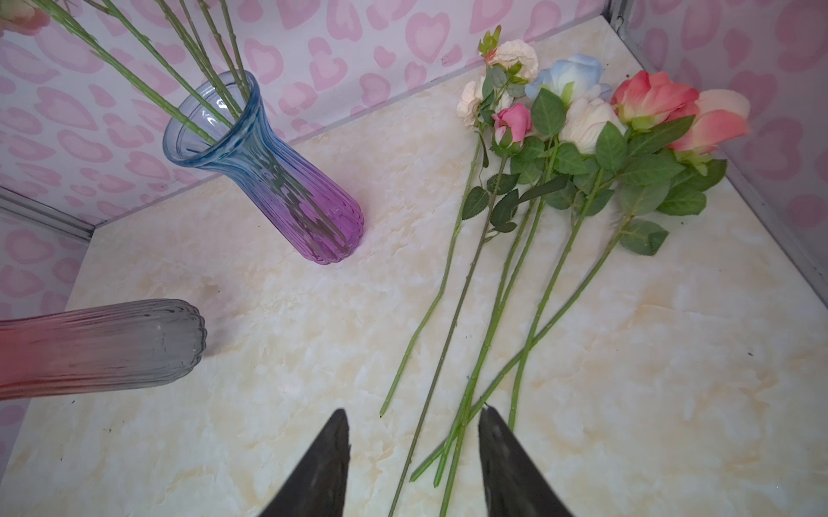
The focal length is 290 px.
If the wrist camera were remounted upside down, on which side of the vase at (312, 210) would the gripper show up in its photos, right or left?
A. right
B. left
B
Suppose the vase were carried across to the other side of the gripper. Would the gripper then be to the right of it, as the camera sees it?
A. yes
B. no
B
